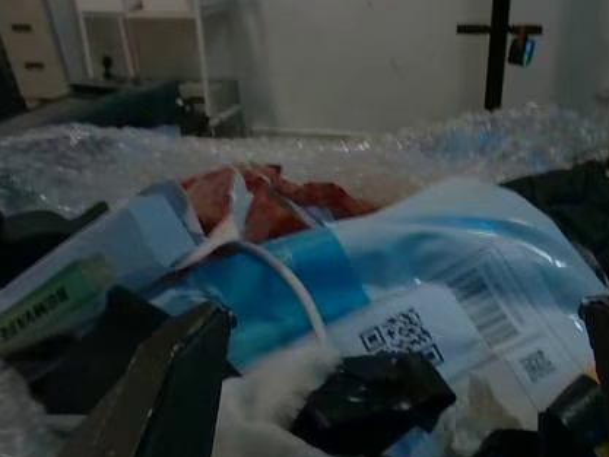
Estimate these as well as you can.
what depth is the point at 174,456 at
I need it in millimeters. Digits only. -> 80
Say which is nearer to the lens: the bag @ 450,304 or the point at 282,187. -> bag @ 450,304
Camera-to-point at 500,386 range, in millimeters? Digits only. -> 193
